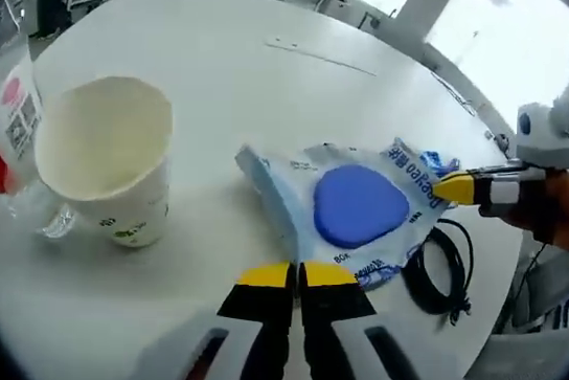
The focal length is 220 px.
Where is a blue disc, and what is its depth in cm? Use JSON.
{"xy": [359, 206], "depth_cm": 16.5}
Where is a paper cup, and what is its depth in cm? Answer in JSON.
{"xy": [108, 135], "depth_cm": 8.6}
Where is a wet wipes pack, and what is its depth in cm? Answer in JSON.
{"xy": [285, 180], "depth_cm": 15.3}
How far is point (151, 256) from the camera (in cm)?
10.6
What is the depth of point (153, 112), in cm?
8.2
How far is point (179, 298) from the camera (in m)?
0.099
